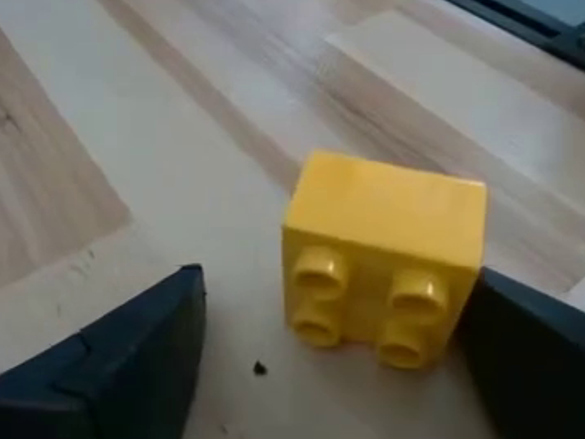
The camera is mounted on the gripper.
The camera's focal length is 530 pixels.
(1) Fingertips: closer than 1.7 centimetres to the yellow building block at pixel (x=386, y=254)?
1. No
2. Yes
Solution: 1. No
